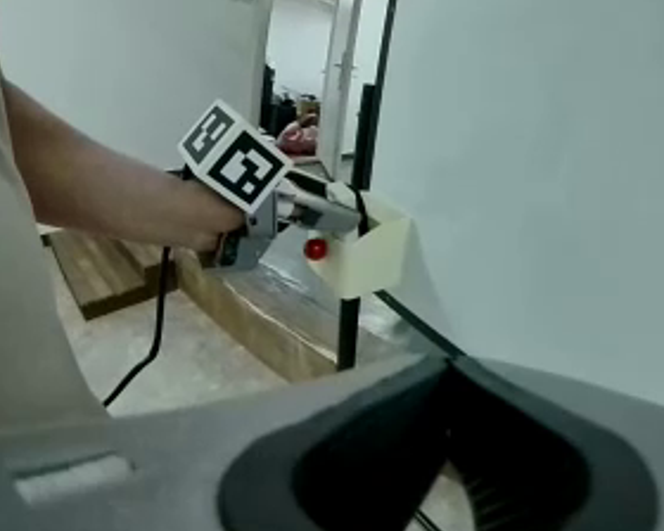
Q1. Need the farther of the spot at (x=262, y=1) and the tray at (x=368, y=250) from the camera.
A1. That's the spot at (x=262, y=1).

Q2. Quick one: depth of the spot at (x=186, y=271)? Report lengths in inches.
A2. Somewhere near 76.4 in.

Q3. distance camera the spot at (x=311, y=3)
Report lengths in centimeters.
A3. Somewhere near 332.9 cm.

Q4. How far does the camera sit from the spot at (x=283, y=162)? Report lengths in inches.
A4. Roughly 13.0 in.

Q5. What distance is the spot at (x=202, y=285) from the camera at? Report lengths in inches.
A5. Around 72.3 in.

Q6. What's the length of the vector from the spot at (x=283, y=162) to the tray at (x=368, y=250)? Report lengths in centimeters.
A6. approx 18.1 cm

